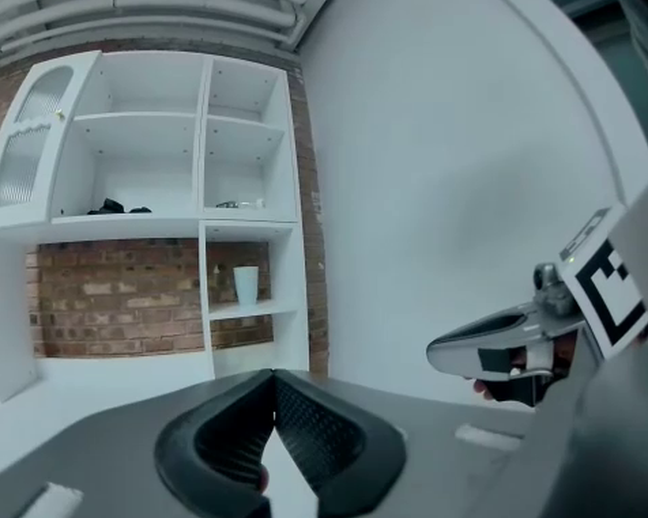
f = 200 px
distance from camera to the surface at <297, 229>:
61.9 cm
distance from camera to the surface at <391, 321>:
75.0 cm
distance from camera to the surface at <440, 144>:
57.8 cm
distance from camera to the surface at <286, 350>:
67.1 cm
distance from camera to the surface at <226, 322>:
75.1 cm
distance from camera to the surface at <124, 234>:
45.9 cm
